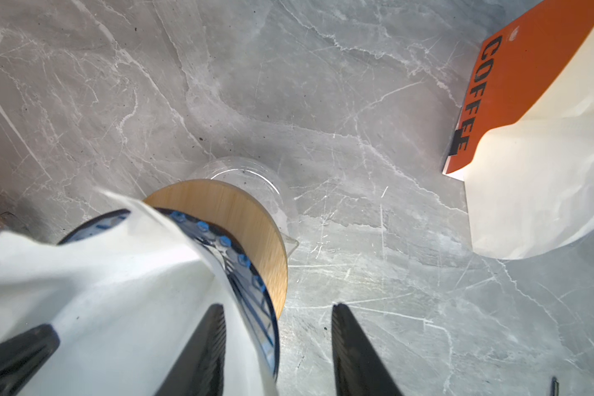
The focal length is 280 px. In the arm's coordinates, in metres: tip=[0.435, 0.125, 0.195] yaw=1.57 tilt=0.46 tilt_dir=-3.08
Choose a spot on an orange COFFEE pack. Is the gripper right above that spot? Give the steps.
Orange COFFEE pack: at (534, 58)
Going straight down, the gripper lands at: (284, 255)
Offset right in the image ≈ 0.165 m
Offset up in the image ≈ 0.111 m
Image right, in the arm's axes = (cos(yaw), sin(yaw)) = (cos(1.57), sin(1.57)) = (0.001, 1.000)
Image up, in the arm's axes = (-sin(yaw), cos(yaw)) = (-1.000, 0.001)
Move = offset right * image right + offset up * image up = 0.165 * (0.001, 1.000) + 0.111 * (-1.000, 0.001) = (-0.111, 0.165) m
Target = tip + move = (0.435, 0.125) + (-0.111, 0.165) = (0.324, 0.290) m
Distance to move = sqrt((-0.111)^2 + 0.165^2) = 0.199 m
Lined up (within 0.02 m)? 0.199 >= 0.02, so no
